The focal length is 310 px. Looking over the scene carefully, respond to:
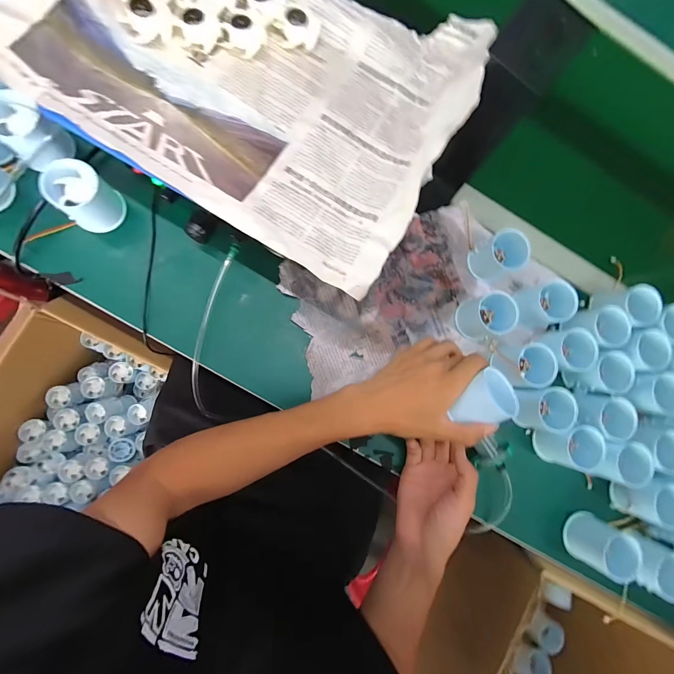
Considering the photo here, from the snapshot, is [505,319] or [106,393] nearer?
[505,319]

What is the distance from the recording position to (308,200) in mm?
299

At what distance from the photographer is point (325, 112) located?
314 mm

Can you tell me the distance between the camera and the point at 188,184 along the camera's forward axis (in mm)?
273

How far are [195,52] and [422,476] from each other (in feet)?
1.64

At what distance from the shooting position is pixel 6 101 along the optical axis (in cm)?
30.9

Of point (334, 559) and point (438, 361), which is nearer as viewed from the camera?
point (438, 361)

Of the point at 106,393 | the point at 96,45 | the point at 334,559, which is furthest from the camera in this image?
the point at 106,393

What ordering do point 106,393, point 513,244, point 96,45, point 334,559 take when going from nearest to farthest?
1. point 96,45
2. point 513,244
3. point 334,559
4. point 106,393

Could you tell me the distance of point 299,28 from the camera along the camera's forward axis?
0.31 m

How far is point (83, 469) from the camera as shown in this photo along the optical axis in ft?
2.39

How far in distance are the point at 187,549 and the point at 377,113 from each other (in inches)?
18.15

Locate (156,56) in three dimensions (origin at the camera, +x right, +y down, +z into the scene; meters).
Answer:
(-0.175, -0.272, 0.296)

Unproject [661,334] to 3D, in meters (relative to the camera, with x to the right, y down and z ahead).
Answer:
(0.412, -0.003, 0.387)

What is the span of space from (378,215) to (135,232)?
0.925ft

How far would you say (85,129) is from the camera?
0.27m

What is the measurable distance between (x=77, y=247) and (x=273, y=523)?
0.44 m

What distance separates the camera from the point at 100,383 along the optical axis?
2.497ft

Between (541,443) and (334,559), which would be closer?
(541,443)

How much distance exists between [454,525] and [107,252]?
47.6 cm

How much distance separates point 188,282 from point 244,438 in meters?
0.20

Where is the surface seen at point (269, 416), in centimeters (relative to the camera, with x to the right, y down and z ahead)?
(-7.3, 8.6, 33.0)

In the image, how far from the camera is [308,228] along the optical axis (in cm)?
29.3
